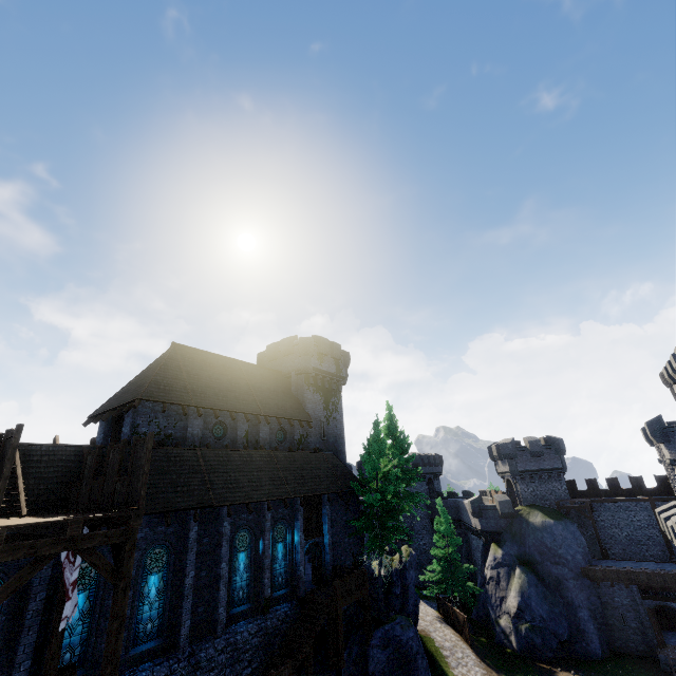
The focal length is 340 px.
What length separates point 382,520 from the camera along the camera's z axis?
24719mm

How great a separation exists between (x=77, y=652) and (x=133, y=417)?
1052cm

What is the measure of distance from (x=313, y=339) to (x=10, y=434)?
27.2 m

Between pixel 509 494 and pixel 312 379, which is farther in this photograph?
pixel 509 494

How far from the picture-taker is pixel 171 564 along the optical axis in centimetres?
1641

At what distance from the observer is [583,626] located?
28.2 metres

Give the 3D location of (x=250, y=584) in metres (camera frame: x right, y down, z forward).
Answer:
(-5.00, 14.15, 19.39)

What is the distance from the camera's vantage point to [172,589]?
1603 centimetres

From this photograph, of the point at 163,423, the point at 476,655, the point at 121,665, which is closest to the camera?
the point at 121,665

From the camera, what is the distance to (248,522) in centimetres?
2038

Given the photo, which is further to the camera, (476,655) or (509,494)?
(509,494)

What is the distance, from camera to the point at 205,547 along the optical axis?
1792 cm

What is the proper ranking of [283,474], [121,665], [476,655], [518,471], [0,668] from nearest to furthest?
[0,668]
[121,665]
[283,474]
[476,655]
[518,471]

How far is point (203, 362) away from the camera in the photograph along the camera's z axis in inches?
1059

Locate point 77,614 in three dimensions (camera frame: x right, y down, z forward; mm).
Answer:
(-10273, 10898, 13336)

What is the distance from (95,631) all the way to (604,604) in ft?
124

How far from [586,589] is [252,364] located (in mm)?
35711

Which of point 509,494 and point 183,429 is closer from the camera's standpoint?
point 183,429

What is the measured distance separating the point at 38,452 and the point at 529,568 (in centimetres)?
3912

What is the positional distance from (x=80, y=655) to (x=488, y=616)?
119 ft

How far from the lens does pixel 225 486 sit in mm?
19906

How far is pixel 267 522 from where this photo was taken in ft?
68.6

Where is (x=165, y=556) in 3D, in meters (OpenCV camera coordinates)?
(-8.36, 10.56, 16.36)
